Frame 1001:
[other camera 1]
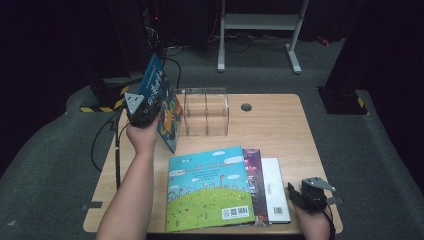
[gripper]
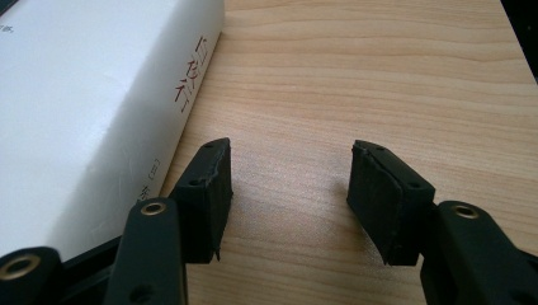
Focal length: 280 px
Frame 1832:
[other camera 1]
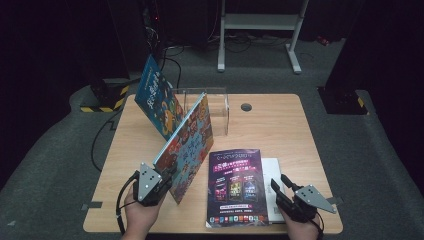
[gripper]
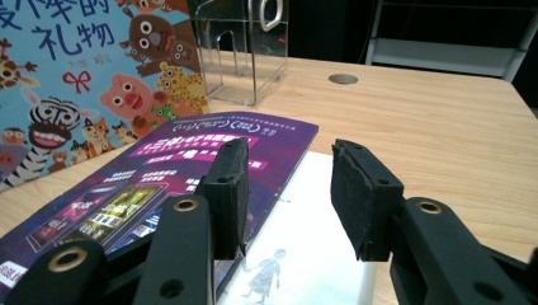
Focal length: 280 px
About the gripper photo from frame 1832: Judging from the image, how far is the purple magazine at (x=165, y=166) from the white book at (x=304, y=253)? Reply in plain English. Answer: Measured point to point, the purple magazine at (x=165, y=166) and the white book at (x=304, y=253) are 12.8 centimetres apart.
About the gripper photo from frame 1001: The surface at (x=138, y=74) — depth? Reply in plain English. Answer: Along the camera's viewing axis, the surface at (x=138, y=74) is 9.1 centimetres out.
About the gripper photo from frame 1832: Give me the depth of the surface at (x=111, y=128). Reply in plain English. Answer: The camera is separated from the surface at (x=111, y=128) by 30.2 centimetres.
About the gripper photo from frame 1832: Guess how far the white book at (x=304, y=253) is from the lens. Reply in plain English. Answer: The white book at (x=304, y=253) is at a depth of 15.3 centimetres.
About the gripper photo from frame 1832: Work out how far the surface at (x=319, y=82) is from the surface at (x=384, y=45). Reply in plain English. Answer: The distance of the surface at (x=319, y=82) from the surface at (x=384, y=45) is about 151.6 centimetres.
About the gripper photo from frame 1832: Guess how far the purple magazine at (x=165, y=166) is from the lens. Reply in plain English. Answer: Looking through the camera, the purple magazine at (x=165, y=166) is about 21.7 centimetres away.
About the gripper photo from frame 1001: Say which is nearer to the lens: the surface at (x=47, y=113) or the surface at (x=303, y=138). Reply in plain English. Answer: In the depth comparison of the surface at (x=47, y=113) and the surface at (x=303, y=138), the closer one is the surface at (x=47, y=113).
